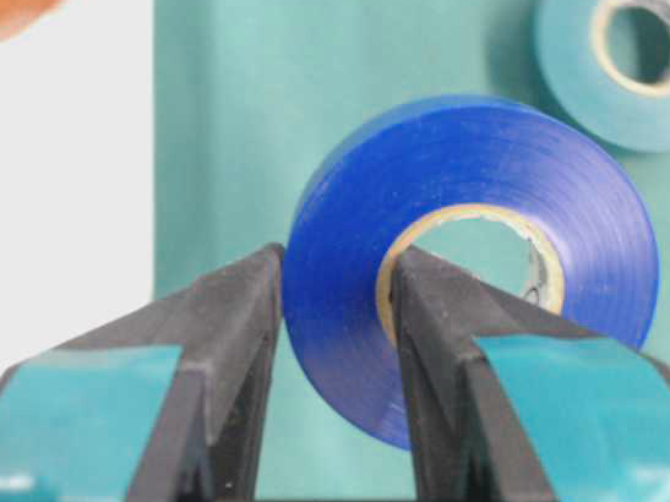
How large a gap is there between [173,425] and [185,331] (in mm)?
30

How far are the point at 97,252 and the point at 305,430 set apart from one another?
0.09m

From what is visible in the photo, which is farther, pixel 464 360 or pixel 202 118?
pixel 202 118

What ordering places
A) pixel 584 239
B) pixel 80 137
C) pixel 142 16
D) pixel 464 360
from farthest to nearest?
pixel 80 137 → pixel 142 16 → pixel 584 239 → pixel 464 360

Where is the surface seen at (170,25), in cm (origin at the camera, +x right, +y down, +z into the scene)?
(-5.6, -7.7, 26.2)

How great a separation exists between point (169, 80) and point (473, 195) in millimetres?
154

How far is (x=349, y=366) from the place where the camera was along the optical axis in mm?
151

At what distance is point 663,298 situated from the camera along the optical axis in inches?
10.42

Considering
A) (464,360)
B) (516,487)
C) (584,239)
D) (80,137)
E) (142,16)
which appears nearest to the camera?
(516,487)

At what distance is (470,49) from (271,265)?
0.15 m

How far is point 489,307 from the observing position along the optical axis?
0.369ft

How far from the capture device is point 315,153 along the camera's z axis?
26.3 cm

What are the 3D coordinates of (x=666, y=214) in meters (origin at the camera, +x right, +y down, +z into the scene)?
(0.112, -0.012, 0.265)

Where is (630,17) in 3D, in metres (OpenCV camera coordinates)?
(0.100, -0.079, 0.266)

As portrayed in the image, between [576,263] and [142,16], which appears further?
[142,16]

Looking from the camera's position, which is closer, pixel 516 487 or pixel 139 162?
pixel 516 487

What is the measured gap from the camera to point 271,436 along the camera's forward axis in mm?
261

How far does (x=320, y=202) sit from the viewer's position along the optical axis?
141mm

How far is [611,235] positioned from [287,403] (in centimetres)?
14.8

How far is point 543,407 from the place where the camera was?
3.08 inches

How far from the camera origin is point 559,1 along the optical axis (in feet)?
0.85

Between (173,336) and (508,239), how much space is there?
179mm

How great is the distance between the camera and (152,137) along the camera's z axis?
262mm
